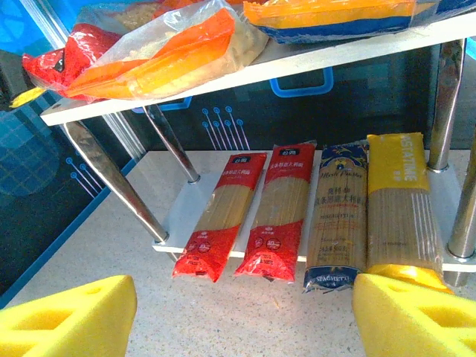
Compared with the jaws, the metal shelf leg near (78, 134) is off to the left.
Only counting the approach direction, the metal shelf leg near (78, 134) is forward of the fingertip plane by 309 mm.
